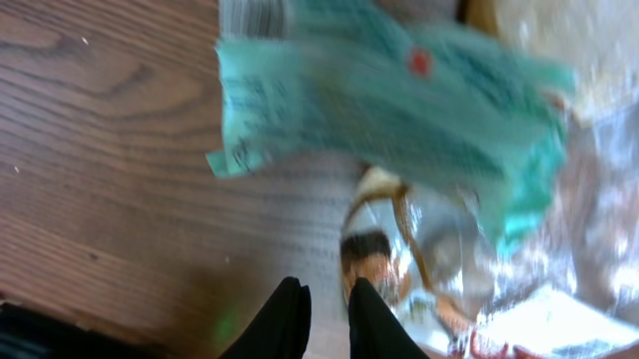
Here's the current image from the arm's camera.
**Question:** I need to know which of the surface at (284, 152) and the surface at (202, 233) is farther from the camera.
**Answer:** surface at (202, 233)

**Question:** What depth would a depth sensor at the camera report for the surface at (393, 203)? [cm]
**Answer:** 12.7

**Question:** Between the surface at (596, 254) and the surface at (267, 292), how much farther out is the latter? [cm]
**Answer:** 7.8

**Question:** Depth of the surface at (20, 126) from the viewer? [cm]
**Answer:** 16.7

